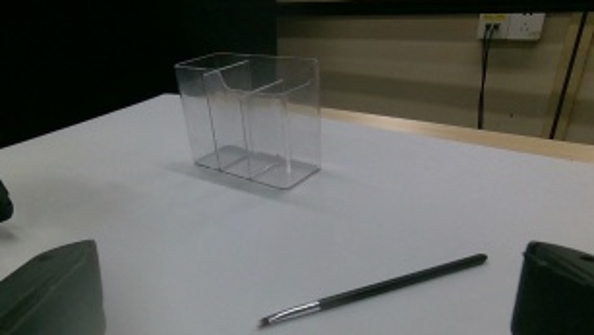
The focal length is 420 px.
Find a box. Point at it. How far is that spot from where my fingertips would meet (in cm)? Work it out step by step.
Where the fingertips would meet: pixel (301, 250), depth ≈ 11.2 cm
Box: pixel (250, 95), depth ≈ 34.2 cm
Forward = object depth − fingertip depth = 34.2 − 11.2 = 23.0 cm
Right of the fingertips ≈ -2.3 cm
Down from the fingertips ≈ -11.2 cm
Straight-line distance = √(forward² + right² + down²) = √(23.0² + (-2.3)² + (-11.2)²) = 25.7 cm
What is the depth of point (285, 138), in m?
0.346
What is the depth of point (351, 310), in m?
0.241
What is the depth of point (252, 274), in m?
0.278
